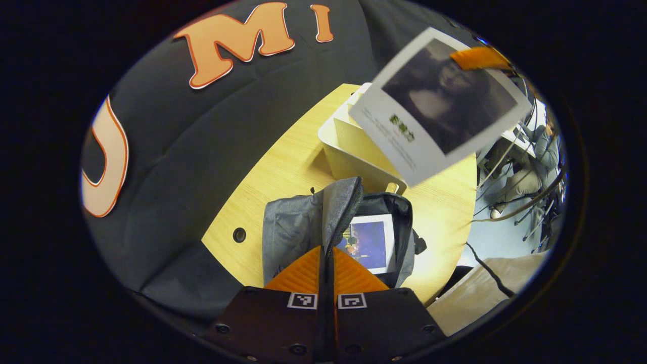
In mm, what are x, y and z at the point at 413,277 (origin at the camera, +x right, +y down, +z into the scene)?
(244, 278, 315)

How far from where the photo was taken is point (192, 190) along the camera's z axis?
36.2 centimetres

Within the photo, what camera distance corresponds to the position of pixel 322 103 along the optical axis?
715mm

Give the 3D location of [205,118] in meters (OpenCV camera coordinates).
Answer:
(-0.292, -0.192, 0.291)

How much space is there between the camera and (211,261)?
1.464 ft

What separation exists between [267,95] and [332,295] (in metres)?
0.561

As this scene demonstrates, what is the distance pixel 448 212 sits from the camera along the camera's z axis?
14.89 inches

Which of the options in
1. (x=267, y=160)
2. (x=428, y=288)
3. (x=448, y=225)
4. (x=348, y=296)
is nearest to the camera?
(x=348, y=296)

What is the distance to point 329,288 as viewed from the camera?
0.264ft

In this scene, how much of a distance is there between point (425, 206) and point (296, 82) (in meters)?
0.657

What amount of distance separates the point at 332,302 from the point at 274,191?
48.6 cm

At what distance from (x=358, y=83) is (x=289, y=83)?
63.6 cm

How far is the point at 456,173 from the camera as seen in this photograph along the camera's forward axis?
0.431 m

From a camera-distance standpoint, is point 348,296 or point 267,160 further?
point 267,160

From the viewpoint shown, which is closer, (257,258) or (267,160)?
(257,258)

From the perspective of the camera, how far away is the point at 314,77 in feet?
1.775

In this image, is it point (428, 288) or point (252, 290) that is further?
point (428, 288)

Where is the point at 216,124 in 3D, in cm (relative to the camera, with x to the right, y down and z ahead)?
(-28.2, -18.6, 33.1)

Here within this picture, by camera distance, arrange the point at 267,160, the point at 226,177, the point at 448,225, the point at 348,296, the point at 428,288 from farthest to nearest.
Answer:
the point at 267,160
the point at 226,177
the point at 448,225
the point at 428,288
the point at 348,296

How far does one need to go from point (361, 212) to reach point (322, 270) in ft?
0.969

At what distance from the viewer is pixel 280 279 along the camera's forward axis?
87 mm

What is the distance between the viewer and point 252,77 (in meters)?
0.325

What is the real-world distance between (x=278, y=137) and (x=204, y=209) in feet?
1.402
